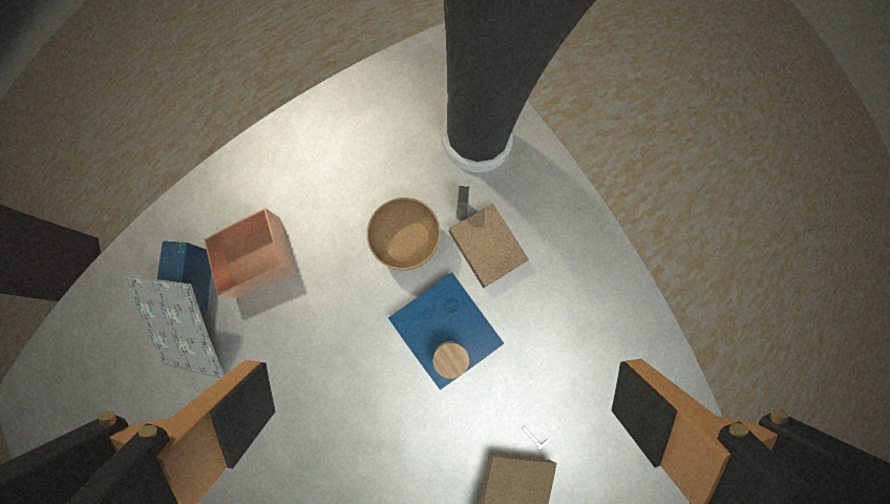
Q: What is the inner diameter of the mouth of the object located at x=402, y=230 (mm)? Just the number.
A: 77
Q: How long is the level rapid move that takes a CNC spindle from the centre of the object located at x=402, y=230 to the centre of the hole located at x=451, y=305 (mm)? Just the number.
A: 93
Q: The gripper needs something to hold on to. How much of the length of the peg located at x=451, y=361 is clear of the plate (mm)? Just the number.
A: 35
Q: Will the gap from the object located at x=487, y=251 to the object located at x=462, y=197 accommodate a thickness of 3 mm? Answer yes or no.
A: yes
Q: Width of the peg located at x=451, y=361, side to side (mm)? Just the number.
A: 37
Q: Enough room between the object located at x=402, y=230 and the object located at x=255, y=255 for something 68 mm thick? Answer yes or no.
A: yes
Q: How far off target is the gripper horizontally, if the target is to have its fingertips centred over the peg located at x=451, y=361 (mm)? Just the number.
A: 22
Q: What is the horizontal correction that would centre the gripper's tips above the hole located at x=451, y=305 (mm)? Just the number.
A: 40
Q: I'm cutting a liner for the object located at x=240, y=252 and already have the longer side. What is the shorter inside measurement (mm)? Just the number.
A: 72
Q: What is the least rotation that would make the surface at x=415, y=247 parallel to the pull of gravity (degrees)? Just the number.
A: 90
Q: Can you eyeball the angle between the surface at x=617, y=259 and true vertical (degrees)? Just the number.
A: 90
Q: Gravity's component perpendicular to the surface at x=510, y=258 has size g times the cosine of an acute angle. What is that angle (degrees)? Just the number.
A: 0
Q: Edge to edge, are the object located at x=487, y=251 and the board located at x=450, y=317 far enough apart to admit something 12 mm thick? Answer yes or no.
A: yes
